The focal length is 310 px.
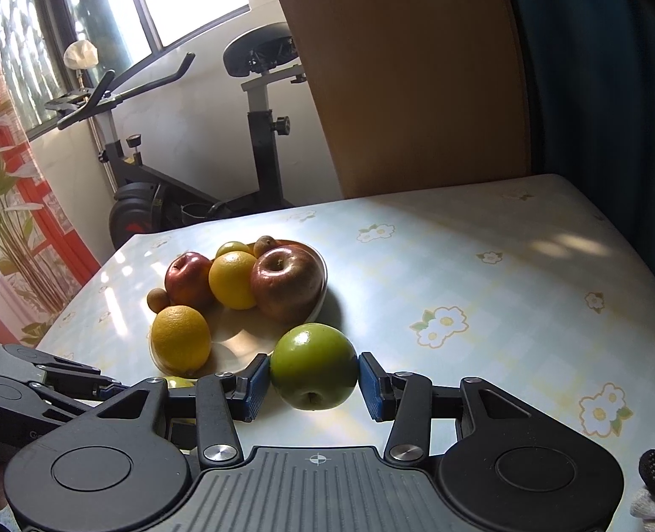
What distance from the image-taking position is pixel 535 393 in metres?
0.165

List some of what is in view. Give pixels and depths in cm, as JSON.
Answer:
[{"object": "darker green apple", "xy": [314, 365], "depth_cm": 12.2}, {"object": "exercise bike", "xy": [265, 153], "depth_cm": 83.1}]

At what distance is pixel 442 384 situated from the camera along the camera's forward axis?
0.197 meters

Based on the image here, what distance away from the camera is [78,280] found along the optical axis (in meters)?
0.785

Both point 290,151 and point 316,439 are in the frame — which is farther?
point 290,151

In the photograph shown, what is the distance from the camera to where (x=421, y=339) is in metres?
0.234

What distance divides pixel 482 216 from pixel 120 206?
118.9cm

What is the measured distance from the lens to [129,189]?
96.1cm

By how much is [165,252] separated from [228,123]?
0.754m

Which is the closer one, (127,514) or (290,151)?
(127,514)

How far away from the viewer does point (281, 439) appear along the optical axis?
7.74 inches

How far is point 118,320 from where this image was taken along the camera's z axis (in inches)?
15.29

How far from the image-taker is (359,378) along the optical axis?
130mm

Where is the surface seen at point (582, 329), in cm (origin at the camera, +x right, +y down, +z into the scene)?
(20.2, 4.5, 18.5)

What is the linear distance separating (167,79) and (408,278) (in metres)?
1.135

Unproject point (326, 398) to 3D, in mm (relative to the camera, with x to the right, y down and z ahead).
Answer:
(0, 55, 124)

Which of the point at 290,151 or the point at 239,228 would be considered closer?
the point at 239,228

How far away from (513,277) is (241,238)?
0.376 meters
